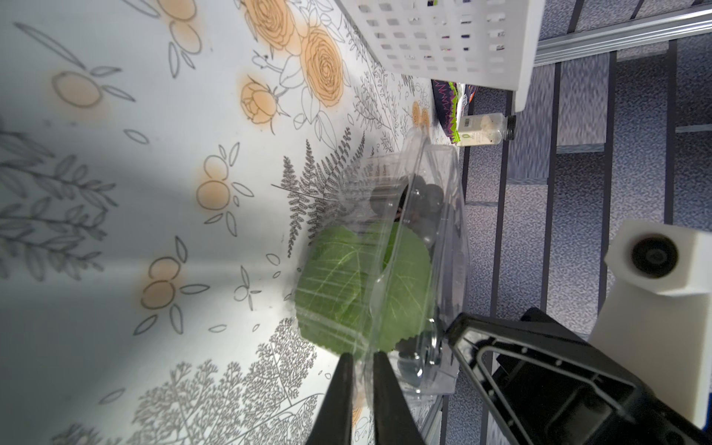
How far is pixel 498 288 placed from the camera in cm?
56.8

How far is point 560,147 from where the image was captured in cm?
54.0

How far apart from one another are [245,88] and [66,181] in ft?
0.22

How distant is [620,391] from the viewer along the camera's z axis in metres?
0.11

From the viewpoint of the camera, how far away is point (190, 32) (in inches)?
3.41

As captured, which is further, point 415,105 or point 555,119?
point 555,119

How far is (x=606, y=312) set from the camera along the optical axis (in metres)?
0.14

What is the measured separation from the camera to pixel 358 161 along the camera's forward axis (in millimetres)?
190

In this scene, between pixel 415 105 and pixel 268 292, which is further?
pixel 415 105

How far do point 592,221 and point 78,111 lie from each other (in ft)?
2.27

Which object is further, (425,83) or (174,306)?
(425,83)

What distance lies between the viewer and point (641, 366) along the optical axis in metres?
0.12

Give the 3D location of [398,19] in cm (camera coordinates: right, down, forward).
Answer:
(2.2, -10.8, 14.2)

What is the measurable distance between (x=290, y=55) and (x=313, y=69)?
0.058ft

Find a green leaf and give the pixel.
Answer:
[347,293]

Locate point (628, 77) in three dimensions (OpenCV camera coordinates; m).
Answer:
(0.537, -0.269, 0.499)

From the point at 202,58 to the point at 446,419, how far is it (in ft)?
2.48

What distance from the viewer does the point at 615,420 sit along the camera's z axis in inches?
4.46
